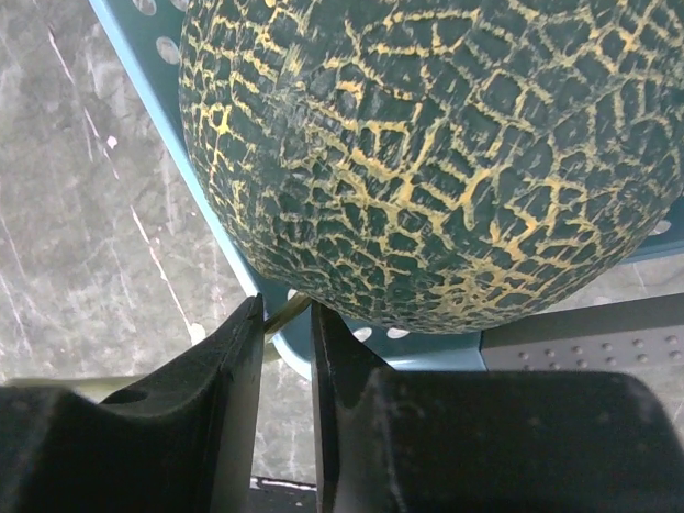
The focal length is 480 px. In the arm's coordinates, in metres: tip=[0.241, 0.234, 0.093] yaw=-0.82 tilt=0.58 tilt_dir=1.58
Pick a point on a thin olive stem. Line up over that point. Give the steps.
Thin olive stem: pixel (287, 313)
Where the gripper would land: (289, 307)
Offset right in the picture ~ 0.003 m
Offset up in the picture ~ 0.003 m
Picture right, in the arm's axes = (cos(yaw), sin(yaw)) = (cos(-0.82), sin(-0.82)) = (0.682, -0.731)
Picture up, in the arm's axes = (-sin(yaw), cos(yaw)) = (0.731, 0.682)
Move = offset right * picture right + offset up * picture up = 0.003 * (0.682, -0.731) + 0.003 * (0.731, 0.682) = (0.004, 0.000) m
Target = tip + move = (0.241, 0.234) + (0.004, 0.000) = (0.245, 0.234) m
Length of the move = sqrt(0.004**2 + 0.000**2) = 0.004 m
Already lined up (within 0.02 m)? 0.004 < 0.02, so yes
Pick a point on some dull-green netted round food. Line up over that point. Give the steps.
Dull-green netted round food: pixel (460, 151)
Where the gripper would land: (289, 307)
Offset right in the picture ~ 0.049 m
Offset up in the picture ~ 0.066 m
Picture right, in the arm's axes = (cos(yaw), sin(yaw)) = (cos(-0.82), sin(-0.82)) = (0.682, -0.731)
Picture up, in the arm's axes = (-sin(yaw), cos(yaw)) = (0.731, 0.682)
Move = offset right * picture right + offset up * picture up = 0.049 * (0.682, -0.731) + 0.066 * (0.731, 0.682) = (0.082, 0.009) m
Target = tip + move = (0.241, 0.234) + (0.082, 0.009) = (0.323, 0.243) m
Length of the move = sqrt(0.082**2 + 0.009**2) = 0.082 m
Already lined up (within 0.02 m)? 0.082 >= 0.02, so no
